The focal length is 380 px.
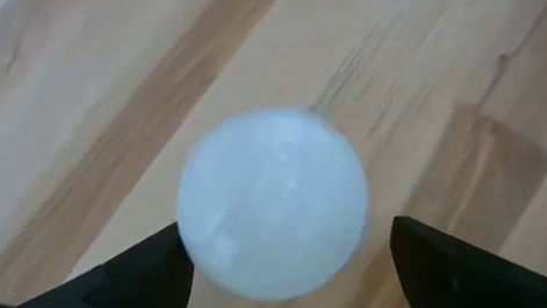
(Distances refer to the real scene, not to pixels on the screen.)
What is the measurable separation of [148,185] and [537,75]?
16.5cm

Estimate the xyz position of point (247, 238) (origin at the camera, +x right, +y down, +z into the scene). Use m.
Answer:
(-0.006, 0.019, 0.085)

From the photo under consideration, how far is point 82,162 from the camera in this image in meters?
0.172

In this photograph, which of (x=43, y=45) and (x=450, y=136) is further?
(x=43, y=45)

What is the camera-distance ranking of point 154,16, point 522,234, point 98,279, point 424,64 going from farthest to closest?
point 154,16
point 424,64
point 522,234
point 98,279

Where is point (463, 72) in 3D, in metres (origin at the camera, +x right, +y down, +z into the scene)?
(0.077, -0.033, 0.157)

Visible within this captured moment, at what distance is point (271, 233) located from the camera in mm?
84

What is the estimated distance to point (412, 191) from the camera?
5.82 inches

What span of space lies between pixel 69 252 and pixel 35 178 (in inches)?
1.59

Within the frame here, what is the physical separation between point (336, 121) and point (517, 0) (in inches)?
3.54

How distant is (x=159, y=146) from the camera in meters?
0.168

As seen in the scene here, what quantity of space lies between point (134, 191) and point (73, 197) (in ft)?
0.099

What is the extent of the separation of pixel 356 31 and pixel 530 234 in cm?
10.5

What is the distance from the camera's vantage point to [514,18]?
0.159m

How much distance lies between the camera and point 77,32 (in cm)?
18.9

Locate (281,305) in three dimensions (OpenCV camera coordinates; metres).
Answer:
(0.003, 0.058, 0.144)

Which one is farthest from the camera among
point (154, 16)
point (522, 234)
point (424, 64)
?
point (154, 16)

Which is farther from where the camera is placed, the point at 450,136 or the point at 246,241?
the point at 450,136

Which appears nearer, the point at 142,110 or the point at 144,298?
the point at 144,298

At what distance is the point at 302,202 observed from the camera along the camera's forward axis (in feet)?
0.277

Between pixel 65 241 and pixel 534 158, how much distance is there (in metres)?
0.196

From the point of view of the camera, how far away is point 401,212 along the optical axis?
147 millimetres

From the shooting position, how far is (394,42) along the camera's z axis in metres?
0.164
